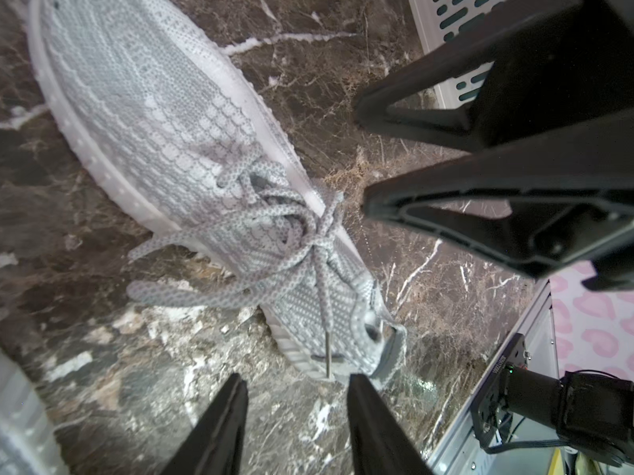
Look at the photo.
Q: Where along the depth axis is the spot at 559,457, counting from the camera in centimeters? Answer in a sentence.
A: The depth of the spot at 559,457 is 61.4 centimetres.
Q: Would you say the spot at 510,421 or the spot at 156,301 is farther from the camera? Answer in a sentence.
A: Between the spot at 510,421 and the spot at 156,301, the one lying at greater depth is the spot at 510,421.
Q: Say the depth of the spot at 160,113. Use centimeters. Answer in a sentence.
A: The z-distance from the camera to the spot at 160,113 is 11.7 centimetres.
